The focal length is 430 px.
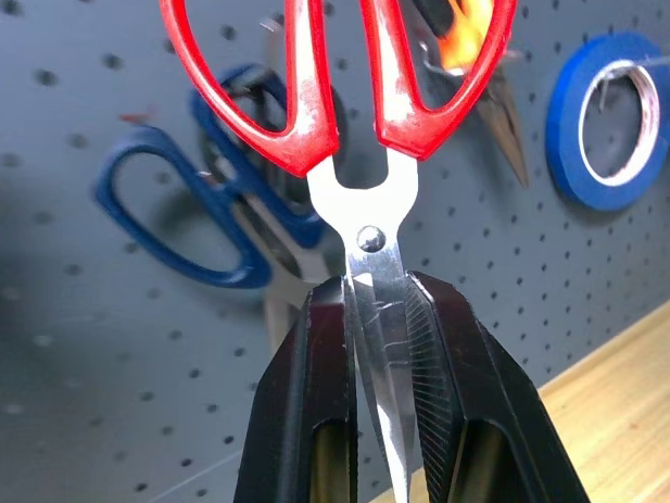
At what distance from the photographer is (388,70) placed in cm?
9.6

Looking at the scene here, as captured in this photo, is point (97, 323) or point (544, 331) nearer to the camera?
point (97, 323)

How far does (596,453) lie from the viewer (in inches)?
10.92

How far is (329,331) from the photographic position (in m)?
0.074

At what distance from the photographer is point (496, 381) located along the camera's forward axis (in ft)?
0.216

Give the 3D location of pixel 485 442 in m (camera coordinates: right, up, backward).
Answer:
(0.022, -0.028, -0.062)

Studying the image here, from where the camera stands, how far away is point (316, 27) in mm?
94

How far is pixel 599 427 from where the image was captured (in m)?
0.290

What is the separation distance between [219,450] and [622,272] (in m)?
0.330

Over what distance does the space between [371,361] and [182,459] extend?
18.3 centimetres

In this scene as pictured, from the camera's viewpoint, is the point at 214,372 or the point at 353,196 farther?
the point at 214,372

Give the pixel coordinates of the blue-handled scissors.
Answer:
(197, 216)

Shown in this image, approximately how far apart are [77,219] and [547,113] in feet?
0.870

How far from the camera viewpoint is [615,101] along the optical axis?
0.285m

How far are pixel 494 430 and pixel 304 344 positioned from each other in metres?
0.032

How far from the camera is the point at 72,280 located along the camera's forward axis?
0.596 ft

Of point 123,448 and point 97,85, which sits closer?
point 97,85

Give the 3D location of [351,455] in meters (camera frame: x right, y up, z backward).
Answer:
(0.002, -0.030, -0.061)
